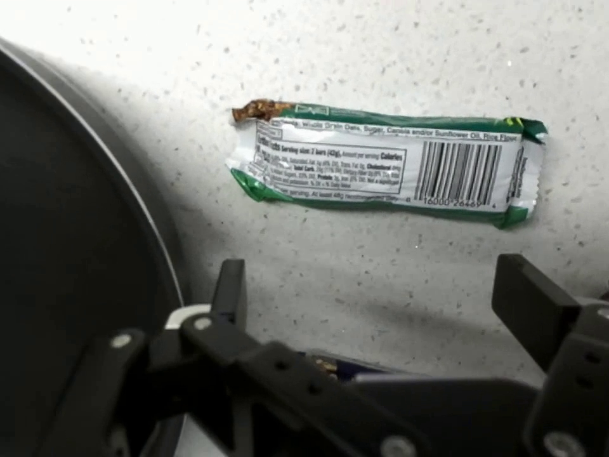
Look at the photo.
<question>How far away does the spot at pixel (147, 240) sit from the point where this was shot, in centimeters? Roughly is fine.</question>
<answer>16cm</answer>
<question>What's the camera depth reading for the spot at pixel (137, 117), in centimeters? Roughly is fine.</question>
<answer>21cm</answer>
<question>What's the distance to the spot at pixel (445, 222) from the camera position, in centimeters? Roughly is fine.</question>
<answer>22cm</answer>
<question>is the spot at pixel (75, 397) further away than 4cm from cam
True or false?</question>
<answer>true</answer>
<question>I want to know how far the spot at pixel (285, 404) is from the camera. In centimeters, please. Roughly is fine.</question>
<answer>8cm</answer>
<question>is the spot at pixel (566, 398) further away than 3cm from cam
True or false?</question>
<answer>true</answer>
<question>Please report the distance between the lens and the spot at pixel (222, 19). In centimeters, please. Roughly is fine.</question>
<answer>20cm</answer>
